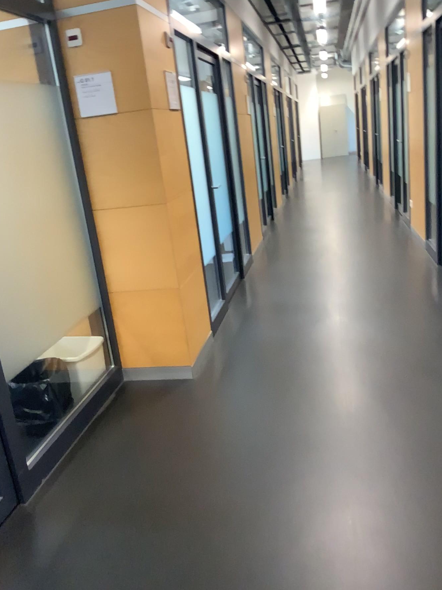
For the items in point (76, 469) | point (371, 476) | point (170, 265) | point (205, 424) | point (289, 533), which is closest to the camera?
point (289, 533)

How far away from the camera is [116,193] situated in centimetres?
295

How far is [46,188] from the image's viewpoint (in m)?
2.94

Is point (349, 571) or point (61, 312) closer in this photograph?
point (349, 571)

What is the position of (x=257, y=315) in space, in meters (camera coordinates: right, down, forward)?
(0.29, 0.16, 4.19)

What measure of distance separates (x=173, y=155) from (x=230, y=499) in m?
1.87

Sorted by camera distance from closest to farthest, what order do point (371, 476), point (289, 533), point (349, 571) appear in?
1. point (349, 571)
2. point (289, 533)
3. point (371, 476)

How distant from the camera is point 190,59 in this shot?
12.0 ft

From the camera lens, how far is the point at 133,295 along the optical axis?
3.14 metres

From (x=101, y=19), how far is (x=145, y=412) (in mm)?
2077

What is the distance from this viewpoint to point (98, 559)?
1913mm

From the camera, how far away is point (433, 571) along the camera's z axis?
5.60ft

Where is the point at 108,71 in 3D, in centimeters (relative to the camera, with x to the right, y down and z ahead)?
(-59, -118, 276)

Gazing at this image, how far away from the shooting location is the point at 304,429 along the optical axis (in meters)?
2.56

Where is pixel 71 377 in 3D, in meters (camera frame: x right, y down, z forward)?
(-0.85, 0.47, 3.02)

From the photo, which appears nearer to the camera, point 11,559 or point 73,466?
point 11,559

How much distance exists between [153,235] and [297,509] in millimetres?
1632

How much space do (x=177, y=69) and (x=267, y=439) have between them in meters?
2.43

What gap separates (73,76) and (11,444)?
1.89 m

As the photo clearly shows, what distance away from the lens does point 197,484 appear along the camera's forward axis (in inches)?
88.8

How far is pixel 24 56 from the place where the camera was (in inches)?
111

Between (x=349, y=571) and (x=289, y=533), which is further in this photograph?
(x=289, y=533)

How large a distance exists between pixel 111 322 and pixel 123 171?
935mm
